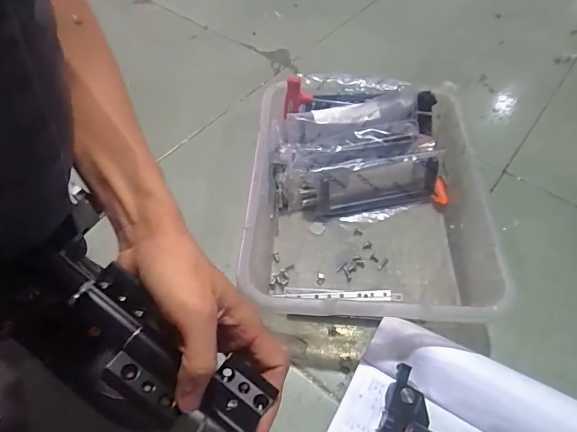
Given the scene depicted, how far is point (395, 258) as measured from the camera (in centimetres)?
48.5

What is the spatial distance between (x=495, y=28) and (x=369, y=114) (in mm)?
391

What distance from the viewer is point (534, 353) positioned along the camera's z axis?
42.3 centimetres

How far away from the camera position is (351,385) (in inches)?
15.68

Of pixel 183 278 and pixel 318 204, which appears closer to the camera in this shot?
pixel 183 278

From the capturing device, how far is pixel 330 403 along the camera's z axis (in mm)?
398

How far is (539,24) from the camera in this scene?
70.4 cm

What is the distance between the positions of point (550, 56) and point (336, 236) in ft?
1.655

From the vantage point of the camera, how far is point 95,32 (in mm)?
299

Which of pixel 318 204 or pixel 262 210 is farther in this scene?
pixel 318 204

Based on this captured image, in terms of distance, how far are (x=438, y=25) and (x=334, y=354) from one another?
632 millimetres

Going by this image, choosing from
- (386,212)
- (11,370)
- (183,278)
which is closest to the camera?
(183,278)

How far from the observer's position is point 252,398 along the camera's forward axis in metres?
0.255

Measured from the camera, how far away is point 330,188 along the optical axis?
527 mm

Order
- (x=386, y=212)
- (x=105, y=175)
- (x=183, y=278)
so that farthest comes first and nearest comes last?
1. (x=386, y=212)
2. (x=105, y=175)
3. (x=183, y=278)

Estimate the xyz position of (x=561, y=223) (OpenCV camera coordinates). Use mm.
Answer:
(339, 9, 500)

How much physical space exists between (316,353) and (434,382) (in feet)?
0.388

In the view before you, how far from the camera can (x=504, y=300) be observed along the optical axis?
1.217 feet

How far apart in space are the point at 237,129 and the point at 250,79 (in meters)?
0.104

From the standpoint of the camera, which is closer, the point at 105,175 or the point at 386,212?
the point at 105,175

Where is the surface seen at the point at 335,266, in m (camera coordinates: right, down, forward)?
(0.056, 0.061, 0.481)

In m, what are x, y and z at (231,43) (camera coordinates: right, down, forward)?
(-0.108, -0.326, 0.760)

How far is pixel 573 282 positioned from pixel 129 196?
18.62 inches
